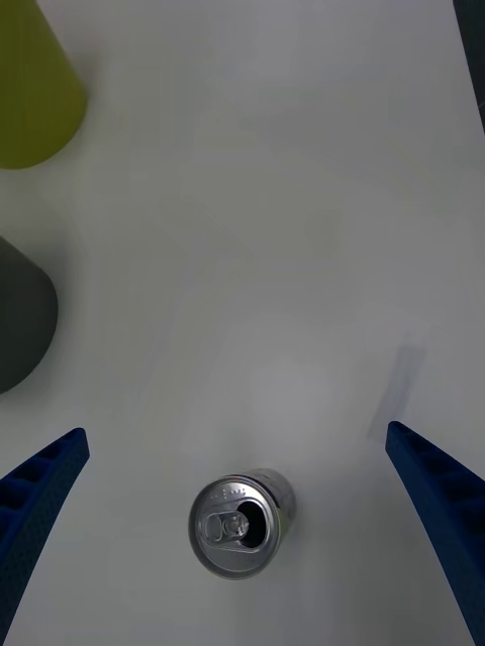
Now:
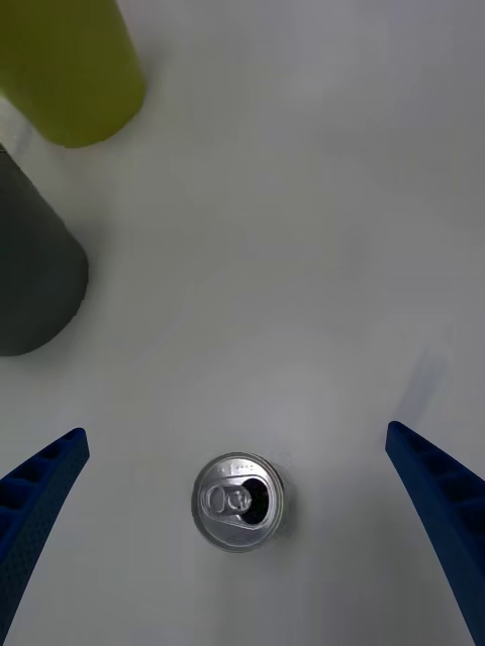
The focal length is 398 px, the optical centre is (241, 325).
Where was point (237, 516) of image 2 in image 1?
[237, 541]
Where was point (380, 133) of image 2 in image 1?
[333, 116]
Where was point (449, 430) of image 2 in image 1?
[436, 413]
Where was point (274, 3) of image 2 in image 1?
out of view
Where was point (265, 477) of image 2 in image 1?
[259, 499]
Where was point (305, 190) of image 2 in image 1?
[265, 185]
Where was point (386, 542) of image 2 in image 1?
[389, 532]
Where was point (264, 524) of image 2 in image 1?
[263, 545]
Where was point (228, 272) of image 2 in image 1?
[198, 280]
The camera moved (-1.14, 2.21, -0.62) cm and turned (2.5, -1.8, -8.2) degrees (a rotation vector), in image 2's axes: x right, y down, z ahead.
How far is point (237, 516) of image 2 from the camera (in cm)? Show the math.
Same point in image 1: (237, 541)
Lens distortion: small
Corrected for the turn = (237, 541) rotated by (-2.5, 1.8, 8.2) degrees = (217, 562)
Parallax in y = 562 - 516 = 46 px
Pixels from centre = 562 - 325 = 237 px
Depth = (focal length * move down - pixels from centre * move ahead) / parallax = (398 * 2.21 - 237 * (-0.62)) / 46 = (879.58 - (-146.94)) / 46 = 1026.52 / 46 = 22.3 cm
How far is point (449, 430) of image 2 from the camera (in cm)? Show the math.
Same point in image 1: (436, 413)
Lens distortion: small
Corrected for the turn = (436, 413) rotated by (-2.5, 1.8, 8.2) degrees = (438, 462)
Parallax in y = 462 - 430 = 32 px
Pixels from centre = 462 - 325 = 137 px
Depth = (focal length * move down - pixels from centre * move ahead) / parallax = (398 * 2.21 - 137 * (-0.62)) / 32 = (879.58 - (-84.94)) / 32 = 964.52 / 32 = 30.1 cm
